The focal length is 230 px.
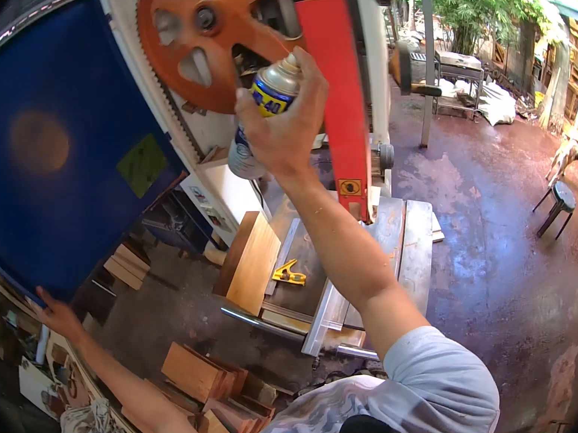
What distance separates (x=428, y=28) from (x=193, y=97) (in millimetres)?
2145

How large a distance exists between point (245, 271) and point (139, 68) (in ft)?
1.84

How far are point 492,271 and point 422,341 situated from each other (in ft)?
5.78

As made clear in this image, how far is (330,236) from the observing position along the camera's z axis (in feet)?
0.95

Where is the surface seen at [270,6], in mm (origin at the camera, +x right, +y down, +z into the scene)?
(-37, -385, 288)

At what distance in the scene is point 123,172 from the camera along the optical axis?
15.45 inches

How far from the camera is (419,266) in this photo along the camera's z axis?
0.61 m

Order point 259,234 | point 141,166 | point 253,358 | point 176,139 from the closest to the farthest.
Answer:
point 141,166
point 176,139
point 259,234
point 253,358

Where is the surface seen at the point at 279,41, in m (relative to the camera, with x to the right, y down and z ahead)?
(-0.015, -0.252, 0.261)

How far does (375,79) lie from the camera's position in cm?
24.2

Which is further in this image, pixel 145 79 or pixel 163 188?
pixel 163 188

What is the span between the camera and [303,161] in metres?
0.25

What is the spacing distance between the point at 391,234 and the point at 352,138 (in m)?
0.48

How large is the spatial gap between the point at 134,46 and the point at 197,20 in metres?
0.20

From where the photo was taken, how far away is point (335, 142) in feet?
1.13

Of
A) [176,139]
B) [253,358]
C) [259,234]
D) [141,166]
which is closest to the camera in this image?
[141,166]

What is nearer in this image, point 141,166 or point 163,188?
point 141,166

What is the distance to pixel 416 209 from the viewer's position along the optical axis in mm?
740

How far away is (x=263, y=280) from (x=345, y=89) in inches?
22.23

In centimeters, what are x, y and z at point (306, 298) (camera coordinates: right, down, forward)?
(5.1, 24.8, 66.0)

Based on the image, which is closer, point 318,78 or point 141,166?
point 318,78

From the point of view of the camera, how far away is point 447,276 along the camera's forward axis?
4.303 ft

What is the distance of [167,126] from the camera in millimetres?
459
